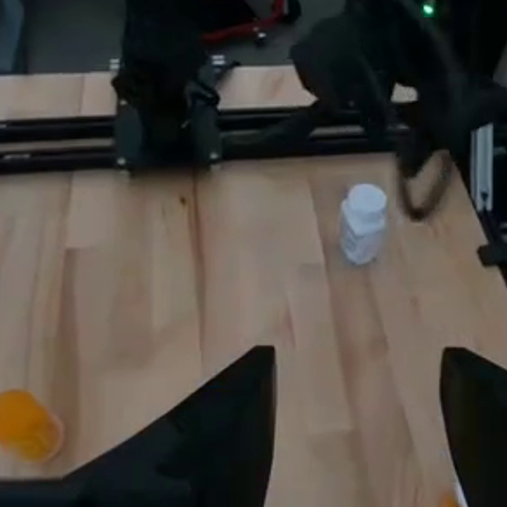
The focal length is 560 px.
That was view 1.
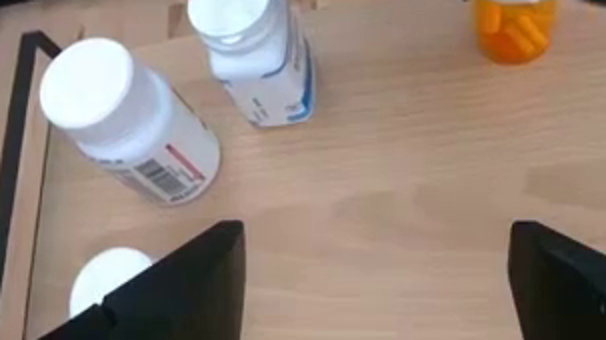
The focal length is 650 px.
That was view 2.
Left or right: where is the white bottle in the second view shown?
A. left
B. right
A.

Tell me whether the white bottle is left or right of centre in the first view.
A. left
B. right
B.

